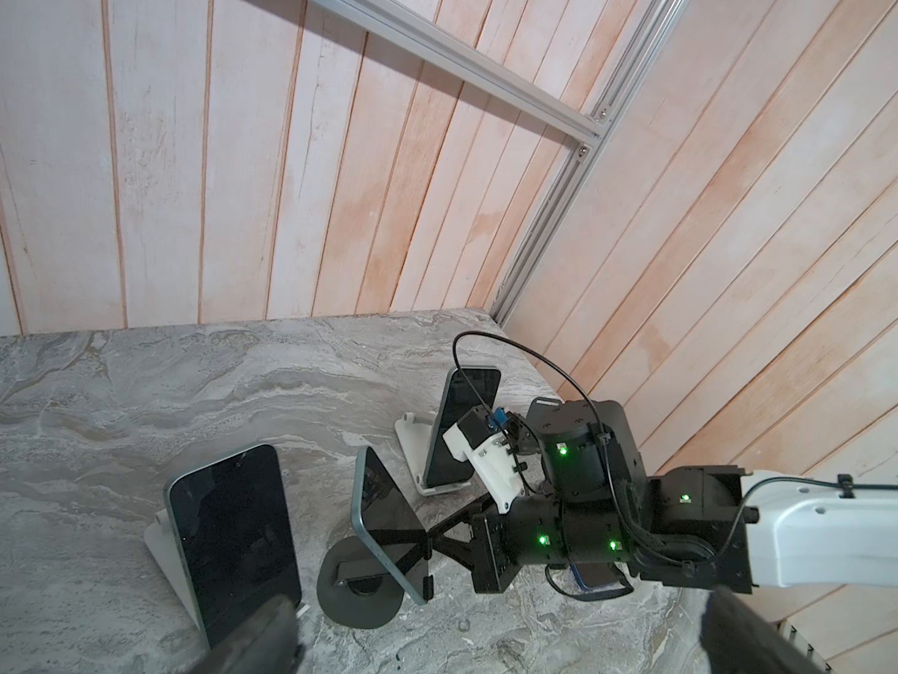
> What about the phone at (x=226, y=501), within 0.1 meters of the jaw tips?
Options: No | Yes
No
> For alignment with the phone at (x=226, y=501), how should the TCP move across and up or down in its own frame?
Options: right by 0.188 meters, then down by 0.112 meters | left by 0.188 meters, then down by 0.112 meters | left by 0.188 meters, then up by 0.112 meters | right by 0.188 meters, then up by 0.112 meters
left by 0.188 meters, then down by 0.112 meters
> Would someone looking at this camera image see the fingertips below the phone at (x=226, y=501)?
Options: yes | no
yes
